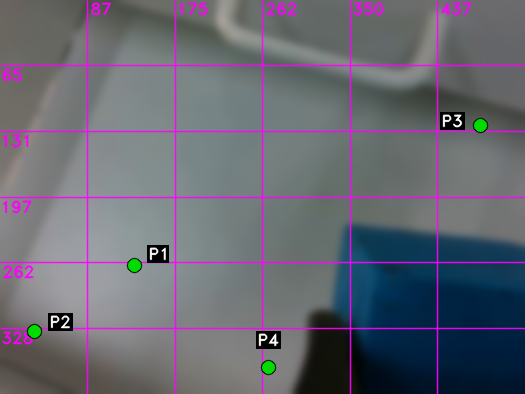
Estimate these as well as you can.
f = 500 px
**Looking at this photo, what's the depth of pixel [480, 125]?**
26.2 centimetres.

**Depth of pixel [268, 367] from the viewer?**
24.5 centimetres.

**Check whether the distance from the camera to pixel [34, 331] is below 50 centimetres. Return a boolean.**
True

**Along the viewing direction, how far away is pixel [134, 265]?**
26.4 centimetres.

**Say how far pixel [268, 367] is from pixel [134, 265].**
8.7 centimetres.

